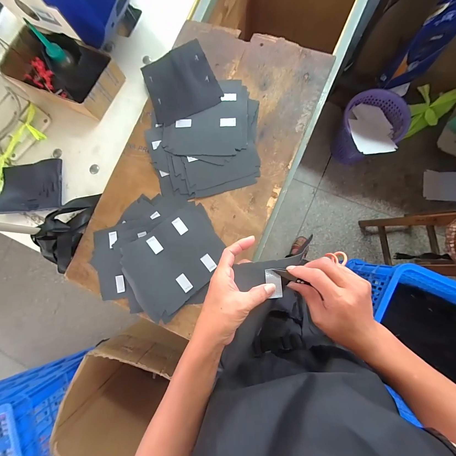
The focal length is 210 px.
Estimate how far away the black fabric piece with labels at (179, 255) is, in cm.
45.4
